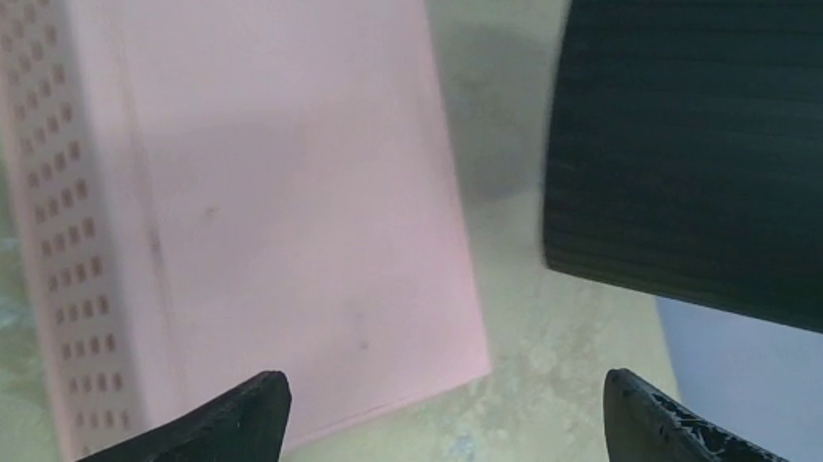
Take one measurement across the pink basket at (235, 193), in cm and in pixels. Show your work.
Physical size ≈ 20.9 cm
Opposite edges: (12, 188), (442, 111)
Apparent size = √((442 − 12)² + (188 − 111)²) = 437 px
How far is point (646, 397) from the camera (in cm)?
12.0
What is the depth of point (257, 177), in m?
0.261
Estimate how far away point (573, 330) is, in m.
0.575
